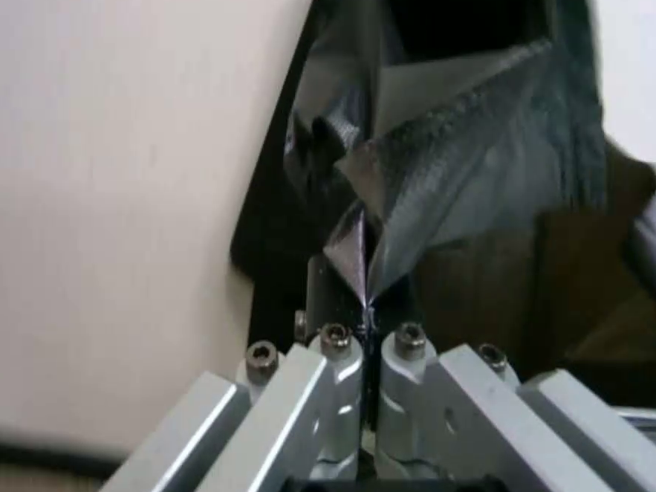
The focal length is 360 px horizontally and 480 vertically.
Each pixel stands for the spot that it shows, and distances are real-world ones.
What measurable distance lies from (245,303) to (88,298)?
0.712 ft

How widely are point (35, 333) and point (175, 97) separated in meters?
0.319

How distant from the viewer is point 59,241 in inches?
18.30

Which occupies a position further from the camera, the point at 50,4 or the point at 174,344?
the point at 174,344

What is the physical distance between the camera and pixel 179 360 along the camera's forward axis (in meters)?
0.543

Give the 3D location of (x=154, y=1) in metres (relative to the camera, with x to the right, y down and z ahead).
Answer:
(-0.200, -0.211, 0.408)

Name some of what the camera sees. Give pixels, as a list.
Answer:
- bag (438, 192)

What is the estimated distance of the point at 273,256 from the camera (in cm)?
49.3

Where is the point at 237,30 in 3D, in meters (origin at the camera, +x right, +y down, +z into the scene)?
(-0.109, -0.194, 0.431)

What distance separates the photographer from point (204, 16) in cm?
42.2

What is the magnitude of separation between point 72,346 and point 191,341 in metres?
0.162

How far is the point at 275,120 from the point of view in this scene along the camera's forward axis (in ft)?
1.457

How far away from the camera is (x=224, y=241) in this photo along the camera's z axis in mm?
510

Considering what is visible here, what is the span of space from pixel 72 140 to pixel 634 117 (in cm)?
76.9

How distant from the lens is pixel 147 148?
45.5 centimetres

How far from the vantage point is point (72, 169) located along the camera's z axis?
0.444m
